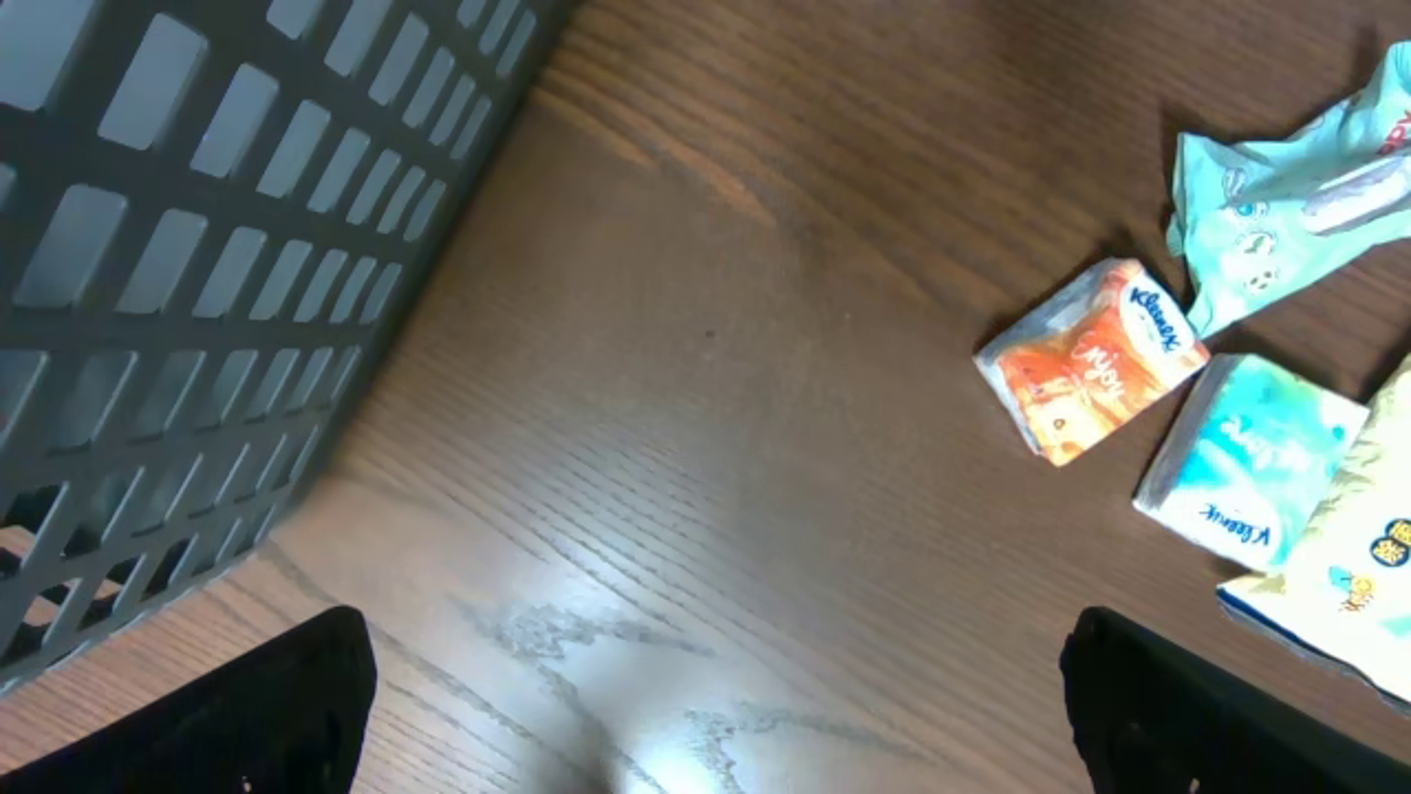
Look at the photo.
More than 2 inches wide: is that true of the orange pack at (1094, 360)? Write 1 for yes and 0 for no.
1
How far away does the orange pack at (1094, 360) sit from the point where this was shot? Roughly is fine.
0.27 metres
